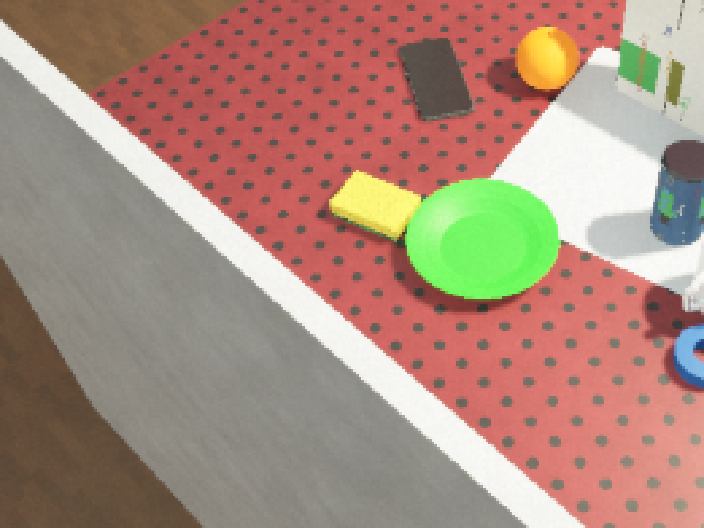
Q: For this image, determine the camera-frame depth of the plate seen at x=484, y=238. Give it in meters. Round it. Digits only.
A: 1.3
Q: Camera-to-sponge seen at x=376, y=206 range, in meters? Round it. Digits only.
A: 1.3
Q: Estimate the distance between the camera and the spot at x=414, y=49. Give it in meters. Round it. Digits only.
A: 1.5
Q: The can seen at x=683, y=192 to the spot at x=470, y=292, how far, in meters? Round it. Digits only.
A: 0.3
